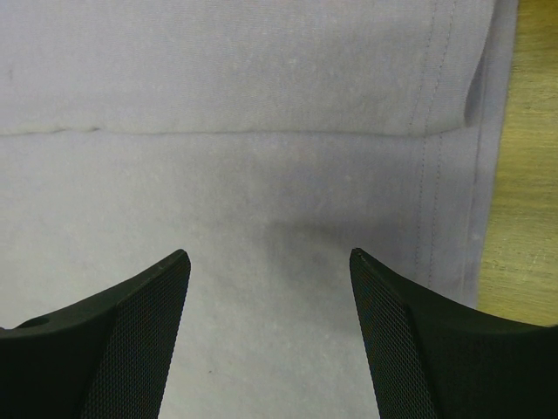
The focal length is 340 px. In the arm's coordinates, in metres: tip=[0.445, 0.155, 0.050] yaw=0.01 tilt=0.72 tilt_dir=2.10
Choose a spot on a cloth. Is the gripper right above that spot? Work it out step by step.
Cloth: at (268, 209)
Where the gripper would land: (293, 234)
Error right in the picture ≈ -0.014 m
Error up in the picture ≈ 0.011 m
Picture right, in the arm's axes = (cos(yaw), sin(yaw)) = (cos(0.01), sin(0.01)) = (1.000, 0.010)
Picture up, in the arm's axes = (-sin(yaw), cos(yaw)) = (-0.010, 1.000)
Move = error right × picture right + error up × picture up = -0.014 × (1.000, 0.010) + 0.011 × (-0.010, 1.000) = (-0.014, 0.011) m
New position = tip + move = (0.445, 0.155) + (-0.014, 0.011) = (0.431, 0.166) m
Distance to move = √((-0.014)² + 0.011²) = 0.018 m
Lined up (within 0.02 m)? 0.018 < 0.02, so yes
